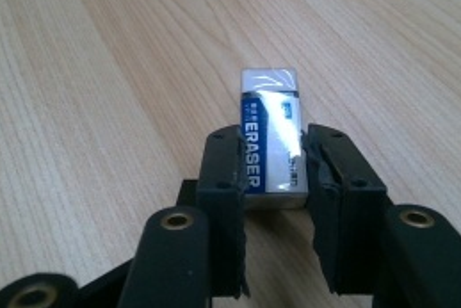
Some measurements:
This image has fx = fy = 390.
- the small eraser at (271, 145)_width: 14 mm
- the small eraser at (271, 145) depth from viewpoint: 89 mm
